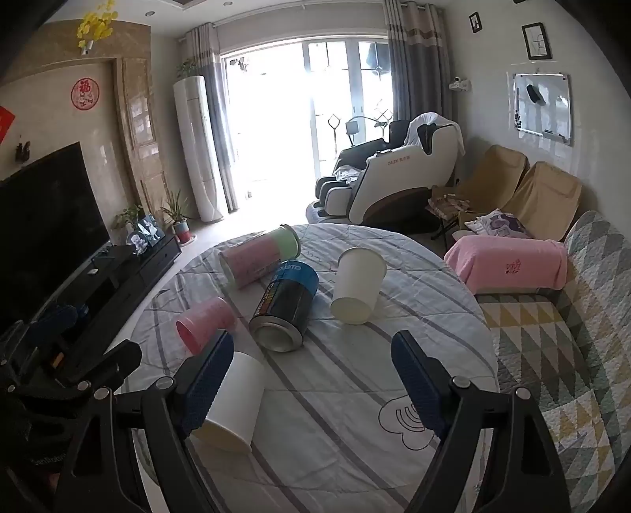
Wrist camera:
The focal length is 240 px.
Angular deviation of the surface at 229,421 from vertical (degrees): 37
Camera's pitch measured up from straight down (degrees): 59
